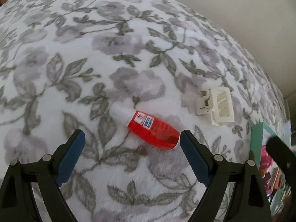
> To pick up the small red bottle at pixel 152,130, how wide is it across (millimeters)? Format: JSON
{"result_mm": 24}
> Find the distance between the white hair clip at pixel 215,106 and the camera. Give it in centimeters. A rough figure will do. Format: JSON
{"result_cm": 14}
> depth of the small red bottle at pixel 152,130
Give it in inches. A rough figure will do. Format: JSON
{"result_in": 5}
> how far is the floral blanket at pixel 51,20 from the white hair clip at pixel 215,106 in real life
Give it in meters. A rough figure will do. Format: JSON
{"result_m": 0.31}
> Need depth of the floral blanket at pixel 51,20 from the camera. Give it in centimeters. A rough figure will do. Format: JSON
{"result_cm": 18}
